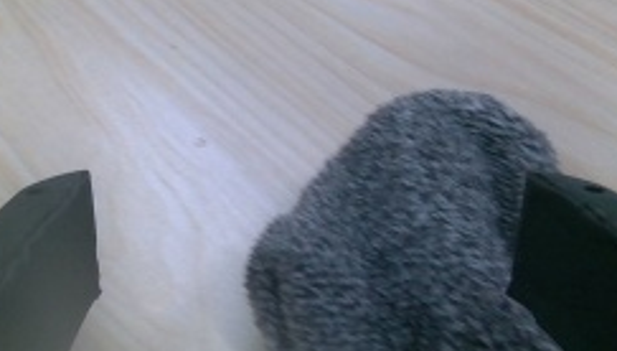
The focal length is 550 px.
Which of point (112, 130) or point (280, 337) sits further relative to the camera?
point (112, 130)

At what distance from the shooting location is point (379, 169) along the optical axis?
0.15 m

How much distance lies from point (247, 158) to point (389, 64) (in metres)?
0.07

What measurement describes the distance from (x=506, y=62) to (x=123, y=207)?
14.7 cm

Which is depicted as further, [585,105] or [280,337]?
[585,105]

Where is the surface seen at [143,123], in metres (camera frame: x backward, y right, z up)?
(-0.194, -0.060, 0.019)

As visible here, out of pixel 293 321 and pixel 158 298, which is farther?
pixel 158 298

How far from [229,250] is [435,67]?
0.10 m

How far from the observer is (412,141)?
6.15 inches

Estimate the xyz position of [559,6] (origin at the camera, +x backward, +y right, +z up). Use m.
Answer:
(-0.222, 0.096, 0.065)

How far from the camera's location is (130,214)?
0.582 ft

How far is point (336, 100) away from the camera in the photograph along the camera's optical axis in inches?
7.87

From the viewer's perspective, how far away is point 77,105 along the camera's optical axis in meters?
0.20

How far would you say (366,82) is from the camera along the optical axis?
20.4 cm

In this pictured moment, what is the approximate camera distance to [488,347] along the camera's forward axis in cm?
11.8

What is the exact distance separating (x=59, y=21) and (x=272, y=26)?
0.09m

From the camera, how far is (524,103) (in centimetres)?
20.1

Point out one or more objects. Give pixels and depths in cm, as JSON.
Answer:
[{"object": "grey sock", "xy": [404, 283], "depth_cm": 14.0}]
